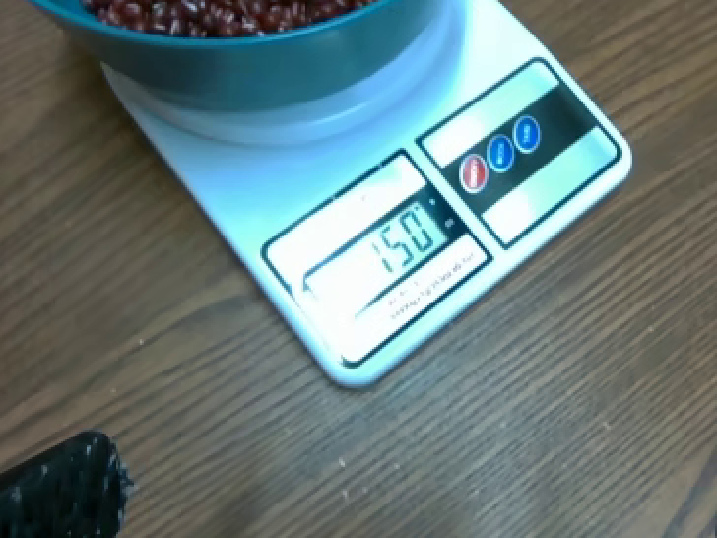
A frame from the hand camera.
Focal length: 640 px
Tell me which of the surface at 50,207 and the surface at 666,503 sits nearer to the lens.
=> the surface at 666,503
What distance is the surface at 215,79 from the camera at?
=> Depth: 19.2 centimetres.
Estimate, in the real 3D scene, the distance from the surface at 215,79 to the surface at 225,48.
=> Estimated: 2.5 centimetres.
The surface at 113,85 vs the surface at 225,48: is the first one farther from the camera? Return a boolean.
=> true
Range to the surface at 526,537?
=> 22.0 centimetres.
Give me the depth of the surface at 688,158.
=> Its depth is about 26.3 centimetres.
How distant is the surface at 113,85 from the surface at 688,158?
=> Best guess: 24.1 centimetres.
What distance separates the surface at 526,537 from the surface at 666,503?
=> That's roughly 5.3 centimetres.
